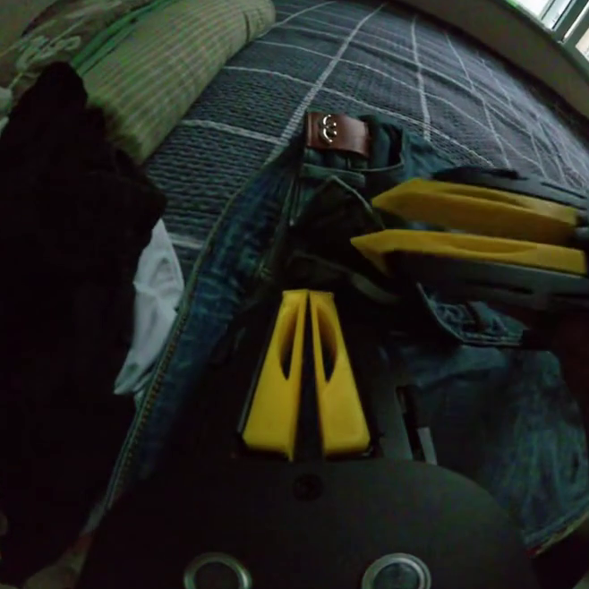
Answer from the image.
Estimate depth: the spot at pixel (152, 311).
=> 134 millimeters
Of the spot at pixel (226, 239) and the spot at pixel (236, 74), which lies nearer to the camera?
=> The spot at pixel (226, 239)
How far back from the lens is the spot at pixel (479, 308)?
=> 189 millimeters
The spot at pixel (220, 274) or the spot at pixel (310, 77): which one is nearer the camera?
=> The spot at pixel (220, 274)
